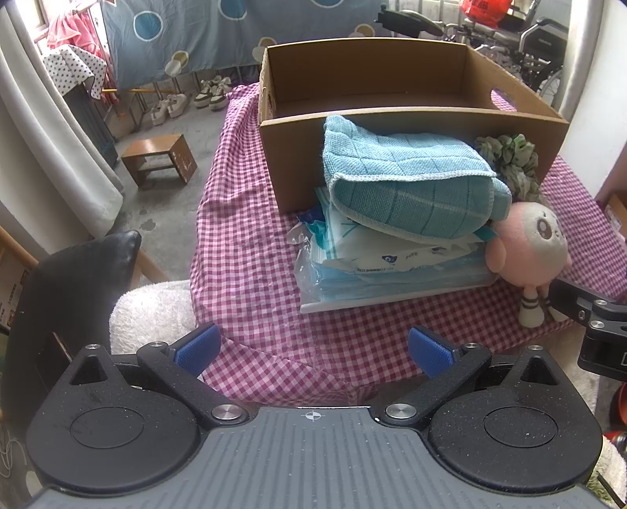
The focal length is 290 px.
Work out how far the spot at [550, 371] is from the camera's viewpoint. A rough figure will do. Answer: 6 cm
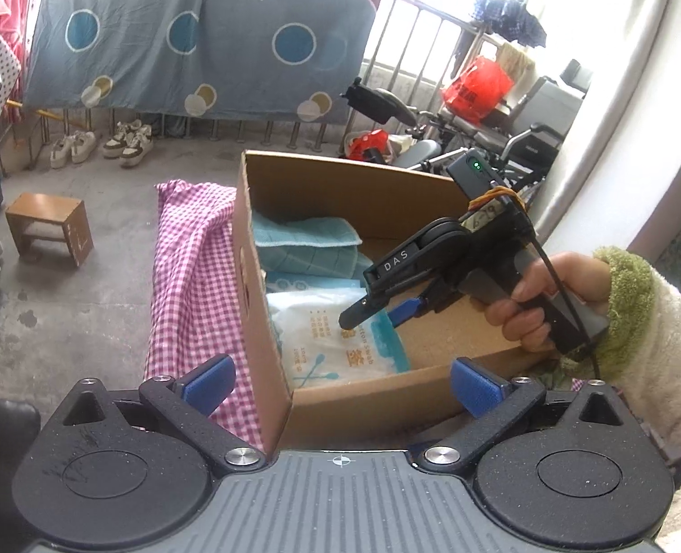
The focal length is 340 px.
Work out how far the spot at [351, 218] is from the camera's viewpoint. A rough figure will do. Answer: 43 cm
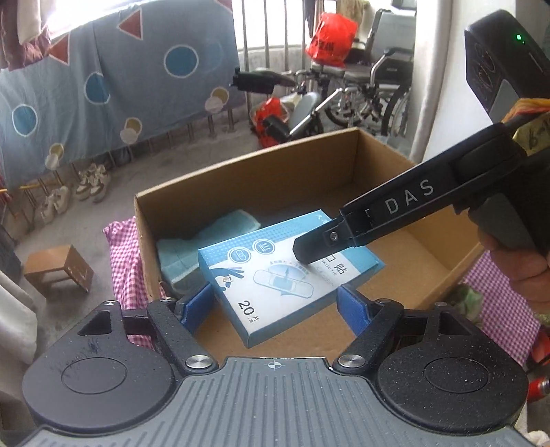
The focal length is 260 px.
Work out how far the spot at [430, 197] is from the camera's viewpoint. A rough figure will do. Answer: 9 cm
